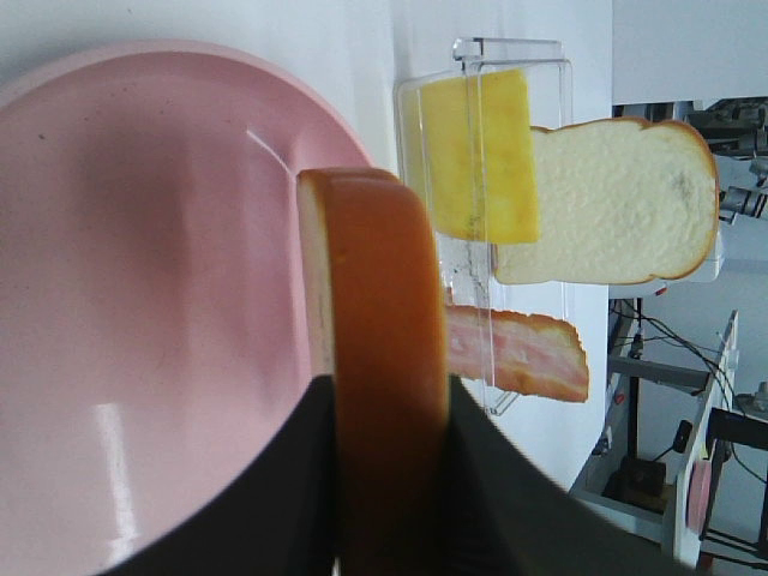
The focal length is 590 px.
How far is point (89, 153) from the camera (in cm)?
17.5
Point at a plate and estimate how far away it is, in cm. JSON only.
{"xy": [156, 348], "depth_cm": 20.3}
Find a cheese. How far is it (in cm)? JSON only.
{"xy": [475, 117], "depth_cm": 28.2}
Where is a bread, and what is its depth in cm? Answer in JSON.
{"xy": [628, 185], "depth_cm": 35.8}
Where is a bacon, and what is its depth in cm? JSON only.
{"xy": [540, 357], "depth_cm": 29.2}
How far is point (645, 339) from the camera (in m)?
3.06
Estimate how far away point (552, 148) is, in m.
0.37
